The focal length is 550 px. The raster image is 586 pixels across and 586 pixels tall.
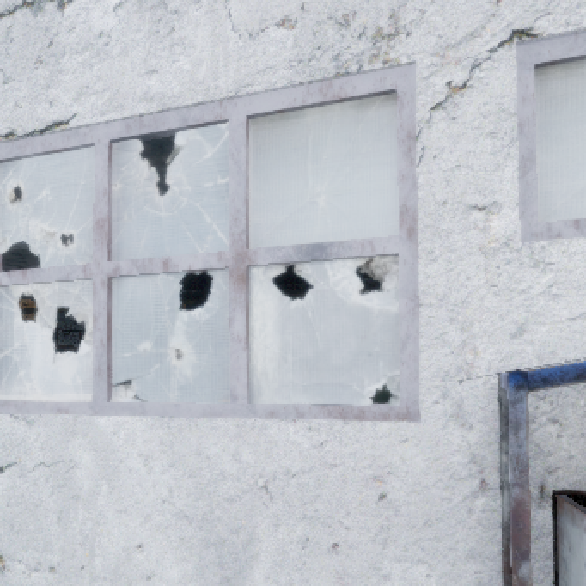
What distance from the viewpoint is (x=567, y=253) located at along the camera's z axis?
11.6 feet

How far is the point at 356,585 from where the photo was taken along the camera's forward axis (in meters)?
3.62

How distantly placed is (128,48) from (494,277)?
3.56 meters

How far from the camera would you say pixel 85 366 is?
19658 mm

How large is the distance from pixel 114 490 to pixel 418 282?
2.93 metres

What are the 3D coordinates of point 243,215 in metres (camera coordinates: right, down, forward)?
(-0.39, -0.57, 4.36)

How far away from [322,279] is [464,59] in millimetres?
18668

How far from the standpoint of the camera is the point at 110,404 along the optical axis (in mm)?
4523

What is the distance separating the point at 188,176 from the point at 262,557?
866cm

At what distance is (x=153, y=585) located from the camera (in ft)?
13.5

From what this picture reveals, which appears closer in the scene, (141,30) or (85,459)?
(85,459)

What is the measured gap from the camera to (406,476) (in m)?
3.63

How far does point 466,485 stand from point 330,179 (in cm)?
871

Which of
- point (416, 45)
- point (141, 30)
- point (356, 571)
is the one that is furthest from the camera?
point (141, 30)

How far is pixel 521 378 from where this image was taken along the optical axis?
208 centimetres

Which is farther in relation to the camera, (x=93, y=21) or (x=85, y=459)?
(x=93, y=21)

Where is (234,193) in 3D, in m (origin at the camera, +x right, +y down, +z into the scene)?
(-0.46, -0.75, 4.42)

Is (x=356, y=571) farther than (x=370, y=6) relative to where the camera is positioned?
No

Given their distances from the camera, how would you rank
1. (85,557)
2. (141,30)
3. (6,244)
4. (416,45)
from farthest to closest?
(6,244) > (141,30) > (85,557) > (416,45)

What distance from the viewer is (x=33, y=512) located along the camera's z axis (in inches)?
181

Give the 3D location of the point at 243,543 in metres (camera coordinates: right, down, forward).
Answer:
(-0.37, 1.89, 3.93)

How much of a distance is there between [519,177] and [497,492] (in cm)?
206

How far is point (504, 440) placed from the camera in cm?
335
